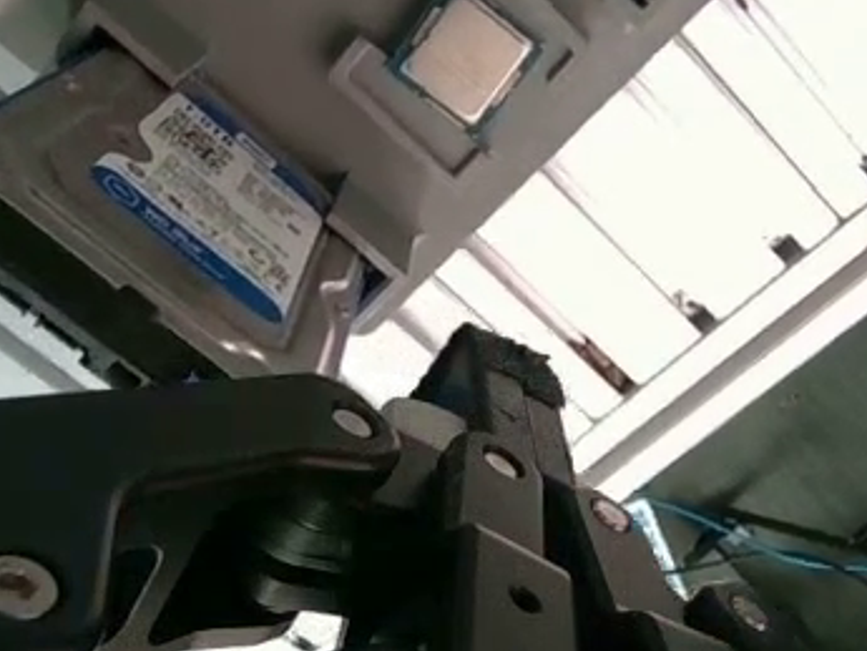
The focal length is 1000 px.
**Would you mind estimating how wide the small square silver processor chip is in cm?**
Somewhere near 3.5 centimeters.

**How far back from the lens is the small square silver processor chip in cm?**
That's 31.6 centimeters.

